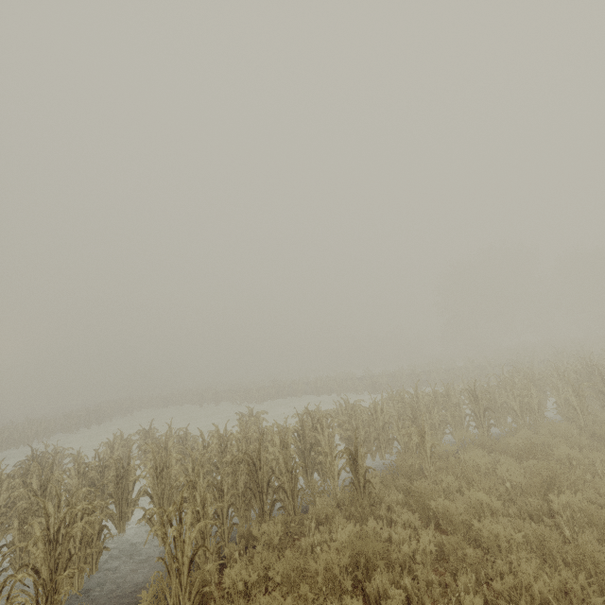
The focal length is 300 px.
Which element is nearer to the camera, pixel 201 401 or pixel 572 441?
pixel 572 441

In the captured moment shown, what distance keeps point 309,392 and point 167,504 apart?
2385 centimetres

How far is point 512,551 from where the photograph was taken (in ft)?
14.2

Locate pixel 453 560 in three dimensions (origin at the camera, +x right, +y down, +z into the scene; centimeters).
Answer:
(217, 372, 436)

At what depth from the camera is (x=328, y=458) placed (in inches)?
268

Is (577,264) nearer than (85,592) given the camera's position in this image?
No

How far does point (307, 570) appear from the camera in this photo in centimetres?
451

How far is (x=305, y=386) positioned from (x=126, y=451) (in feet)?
67.0

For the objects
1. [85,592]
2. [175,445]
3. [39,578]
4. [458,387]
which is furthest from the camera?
[458,387]

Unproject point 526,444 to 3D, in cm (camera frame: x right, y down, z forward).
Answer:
(528, 336, 715)

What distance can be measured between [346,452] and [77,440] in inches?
1017

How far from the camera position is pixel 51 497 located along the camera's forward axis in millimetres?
6648

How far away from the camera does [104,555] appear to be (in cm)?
648

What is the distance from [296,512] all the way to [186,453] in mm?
5711

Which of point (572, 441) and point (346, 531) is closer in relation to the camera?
point (346, 531)

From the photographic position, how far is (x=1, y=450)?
22.1 metres

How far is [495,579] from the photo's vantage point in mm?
3824

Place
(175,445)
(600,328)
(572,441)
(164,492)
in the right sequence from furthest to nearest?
1. (600,328)
2. (175,445)
3. (572,441)
4. (164,492)
